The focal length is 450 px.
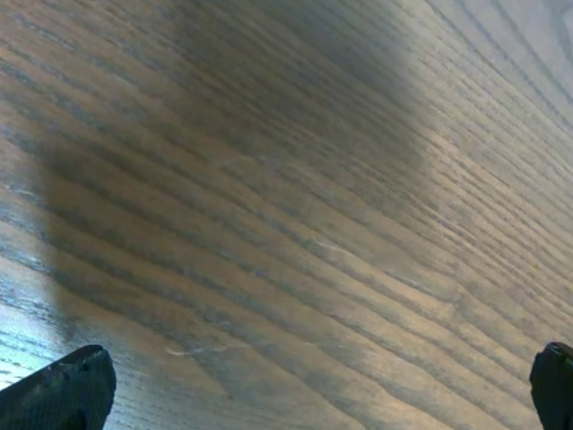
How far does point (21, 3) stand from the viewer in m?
0.151

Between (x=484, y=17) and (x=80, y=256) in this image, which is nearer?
(x=80, y=256)

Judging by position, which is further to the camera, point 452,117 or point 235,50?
point 452,117

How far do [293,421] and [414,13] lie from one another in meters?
0.189

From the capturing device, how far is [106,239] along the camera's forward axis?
0.522 feet

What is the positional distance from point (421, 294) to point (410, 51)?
114 mm

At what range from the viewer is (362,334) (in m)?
0.193

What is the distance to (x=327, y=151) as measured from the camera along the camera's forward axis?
0.189m

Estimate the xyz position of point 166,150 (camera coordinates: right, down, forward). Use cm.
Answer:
(-4.3, -2.4, 16.6)

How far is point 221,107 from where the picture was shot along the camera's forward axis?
0.569ft

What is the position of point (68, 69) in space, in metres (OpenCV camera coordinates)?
(-0.073, -0.049, 0.155)

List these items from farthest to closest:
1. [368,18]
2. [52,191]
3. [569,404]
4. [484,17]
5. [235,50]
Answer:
[484,17] > [368,18] > [235,50] > [52,191] > [569,404]

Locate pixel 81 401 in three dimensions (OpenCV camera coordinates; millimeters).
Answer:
(-38, 35, 87)

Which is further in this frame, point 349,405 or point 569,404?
point 349,405

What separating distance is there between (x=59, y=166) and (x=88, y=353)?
0.278 ft

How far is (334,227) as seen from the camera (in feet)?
0.621

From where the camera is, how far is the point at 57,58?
15.4 cm

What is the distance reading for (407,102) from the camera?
20.3cm

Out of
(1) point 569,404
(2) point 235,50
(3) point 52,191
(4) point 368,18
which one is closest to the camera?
(1) point 569,404

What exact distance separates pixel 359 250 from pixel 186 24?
0.372ft

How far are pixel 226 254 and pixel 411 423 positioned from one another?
11.8 centimetres

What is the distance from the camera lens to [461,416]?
0.696ft

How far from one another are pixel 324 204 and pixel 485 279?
9.7cm
